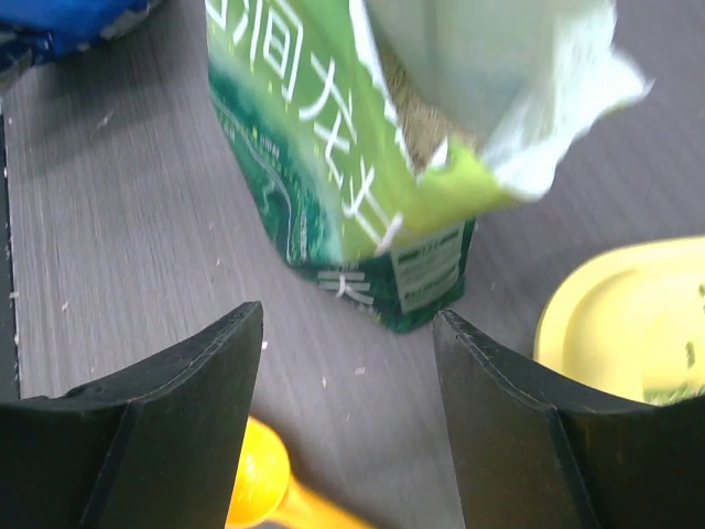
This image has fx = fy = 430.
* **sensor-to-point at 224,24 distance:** 203 millimetres
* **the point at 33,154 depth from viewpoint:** 408 millimetres
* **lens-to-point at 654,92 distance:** 371 millimetres
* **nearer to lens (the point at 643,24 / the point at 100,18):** the point at 100,18
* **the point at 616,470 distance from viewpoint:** 53 millimetres
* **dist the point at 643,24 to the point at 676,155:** 143 millimetres
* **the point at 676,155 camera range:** 348 millimetres
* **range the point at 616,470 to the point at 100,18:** 432 millimetres
